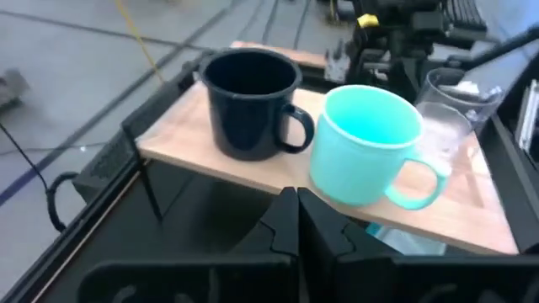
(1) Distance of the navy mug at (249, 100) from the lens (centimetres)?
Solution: 24.2 cm.
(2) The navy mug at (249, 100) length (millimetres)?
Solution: 122 mm.
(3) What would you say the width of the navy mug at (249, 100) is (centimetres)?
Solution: 8.4 cm.
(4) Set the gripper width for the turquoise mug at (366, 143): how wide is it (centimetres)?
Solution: 9.8 cm.
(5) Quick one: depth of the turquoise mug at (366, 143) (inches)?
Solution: 8.3 in.
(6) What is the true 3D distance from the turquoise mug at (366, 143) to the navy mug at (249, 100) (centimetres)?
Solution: 10.6 cm.
